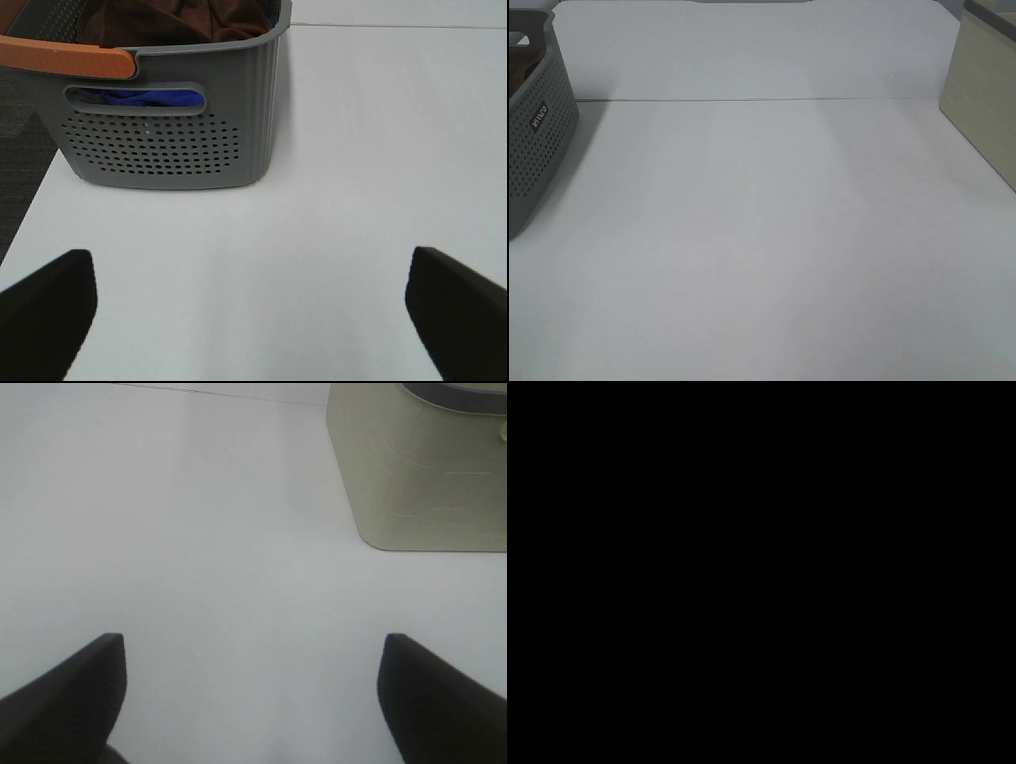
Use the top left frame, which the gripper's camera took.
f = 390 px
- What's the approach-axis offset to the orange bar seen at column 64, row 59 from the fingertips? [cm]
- Roughly 21.5 cm.
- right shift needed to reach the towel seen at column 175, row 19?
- Nope.
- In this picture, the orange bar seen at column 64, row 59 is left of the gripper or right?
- Left.
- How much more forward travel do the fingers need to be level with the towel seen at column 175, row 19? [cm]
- Roughly 37.1 cm.
